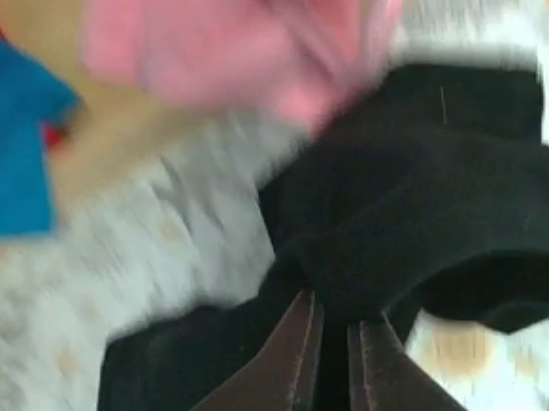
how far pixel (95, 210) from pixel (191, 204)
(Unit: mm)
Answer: ~75 mm.
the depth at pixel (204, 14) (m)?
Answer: ~0.530 m.
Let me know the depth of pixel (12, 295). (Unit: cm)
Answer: ~55.6 cm.
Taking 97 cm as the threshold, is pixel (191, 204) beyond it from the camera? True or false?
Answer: False.
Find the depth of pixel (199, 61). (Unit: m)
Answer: ~0.492 m.
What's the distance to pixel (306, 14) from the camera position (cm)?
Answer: ~46.6 cm.
